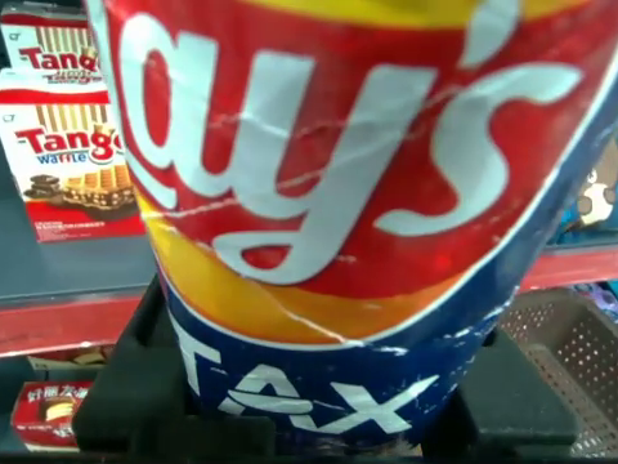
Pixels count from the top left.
Prompt: For this image, determine the depth of the surface at (48, 371).
Response: 0.575 metres

Prompt: How far is it from the surface at (600, 257) over to the surface at (489, 418)?
Response: 0.485 metres

Prompt: Depth comparison between the surface at (489, 418) and the surface at (600, 257): which is farther?
Response: The surface at (600, 257)

Prompt: How far apart are the surface at (48, 371) and the surface at (192, 111) in real space, point to point?
Response: 0.677 metres

Prompt: Looking at this photo, is the surface at (305, 418) farther from the camera than the surface at (318, 125)?
Response: Yep

Prompt: Compute the depth of the surface at (192, 111) in camera coordinates.
Response: 0.041 metres

Prompt: Work out how far the surface at (31, 383) is from the camera's viewpoint.
Response: 0.514 metres

Prompt: how far is it the surface at (305, 418) to the surface at (31, 383)
Response: 0.589 metres

